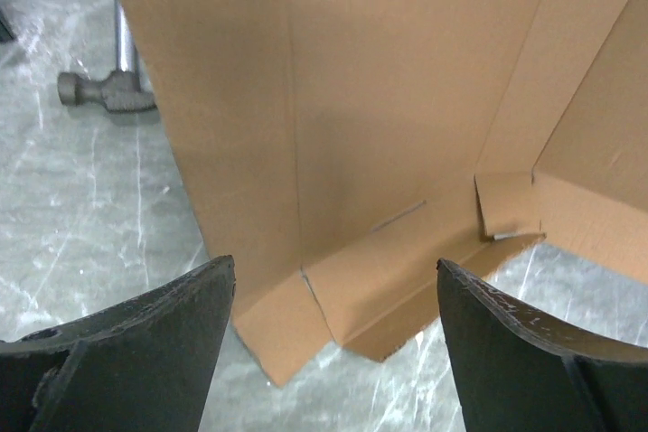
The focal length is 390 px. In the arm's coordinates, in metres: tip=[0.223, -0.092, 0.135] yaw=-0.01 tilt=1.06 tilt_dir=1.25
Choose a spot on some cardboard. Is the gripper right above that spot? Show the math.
Cardboard: at (400, 131)
Spot straight below the gripper: (264, 260)
Offset right in the picture ≈ 0.071 m
Offset up in the picture ≈ 0.080 m
Picture right, in the arm's axes = (cos(yaw), sin(yaw)) = (cos(-0.01), sin(-0.01)) = (1.000, -0.010)
Picture up, in the arm's axes = (-sin(yaw), cos(yaw)) = (0.010, 1.000)
Move = offset right × picture right + offset up × picture up = 0.071 × (1.000, -0.010) + 0.080 × (0.010, 1.000) = (0.072, 0.079) m
Goal = tip + move = (0.223, -0.092) + (0.072, 0.079) = (0.295, -0.013) m
Distance to move = √(0.072² + 0.079²) = 0.107 m
Lined up (within 0.02 m)? 0.107 ≥ 0.02, so no
